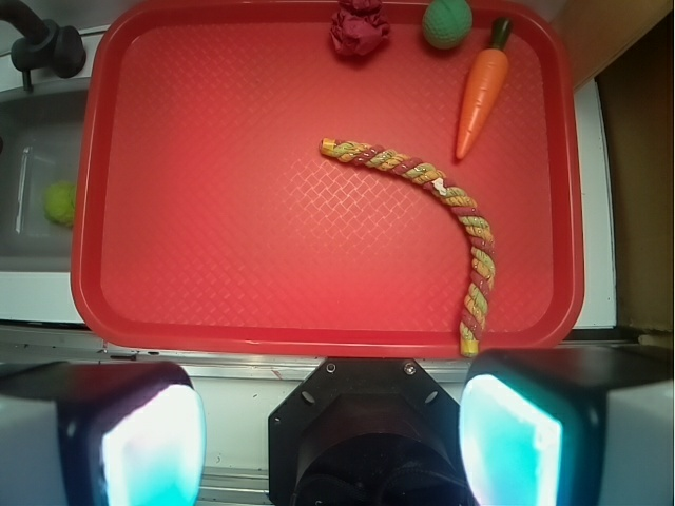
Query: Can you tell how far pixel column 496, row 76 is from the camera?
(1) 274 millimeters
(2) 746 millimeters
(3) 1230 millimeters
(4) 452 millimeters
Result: 1
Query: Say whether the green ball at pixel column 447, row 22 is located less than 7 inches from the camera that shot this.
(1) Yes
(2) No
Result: 2
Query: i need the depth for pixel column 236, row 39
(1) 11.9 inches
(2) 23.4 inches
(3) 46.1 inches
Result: 1
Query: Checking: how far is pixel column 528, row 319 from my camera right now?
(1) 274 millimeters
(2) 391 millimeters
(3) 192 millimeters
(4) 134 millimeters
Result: 1
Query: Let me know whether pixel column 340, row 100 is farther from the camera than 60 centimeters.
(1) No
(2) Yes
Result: 1
